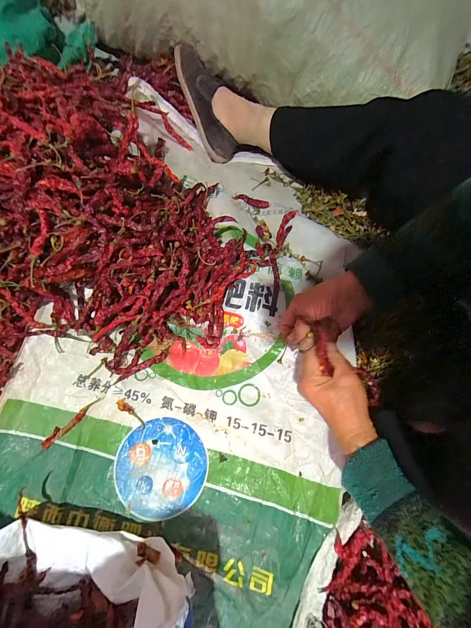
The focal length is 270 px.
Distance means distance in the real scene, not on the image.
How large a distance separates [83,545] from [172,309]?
1.156ft

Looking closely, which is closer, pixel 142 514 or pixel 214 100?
pixel 142 514

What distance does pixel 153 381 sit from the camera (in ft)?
1.543

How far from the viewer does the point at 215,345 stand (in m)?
0.489

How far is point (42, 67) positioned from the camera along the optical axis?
0.512m

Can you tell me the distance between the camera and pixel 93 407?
0.460m

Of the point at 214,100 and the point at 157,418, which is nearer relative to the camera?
the point at 157,418

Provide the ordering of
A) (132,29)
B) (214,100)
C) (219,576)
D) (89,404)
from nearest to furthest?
(219,576) → (89,404) → (214,100) → (132,29)

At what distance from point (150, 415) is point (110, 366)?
10.8 cm

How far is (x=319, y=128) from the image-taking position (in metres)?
0.529

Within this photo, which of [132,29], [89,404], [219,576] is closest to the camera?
[219,576]

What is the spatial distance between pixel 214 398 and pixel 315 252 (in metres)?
0.324

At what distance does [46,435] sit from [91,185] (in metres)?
0.415

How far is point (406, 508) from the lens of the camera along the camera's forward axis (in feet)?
0.820

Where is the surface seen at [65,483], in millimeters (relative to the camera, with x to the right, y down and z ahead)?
(-267, 266, 431)

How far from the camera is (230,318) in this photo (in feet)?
1.640

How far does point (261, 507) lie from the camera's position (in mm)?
412

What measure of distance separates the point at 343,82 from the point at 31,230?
576mm

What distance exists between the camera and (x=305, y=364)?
351 millimetres

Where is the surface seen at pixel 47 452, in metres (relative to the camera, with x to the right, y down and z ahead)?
(-0.305, 0.224, 0.444)

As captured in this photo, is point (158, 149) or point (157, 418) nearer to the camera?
point (157, 418)

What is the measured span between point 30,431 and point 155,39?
82.7 centimetres

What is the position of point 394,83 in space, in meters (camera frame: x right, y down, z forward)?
(0.275, -0.398, 0.474)
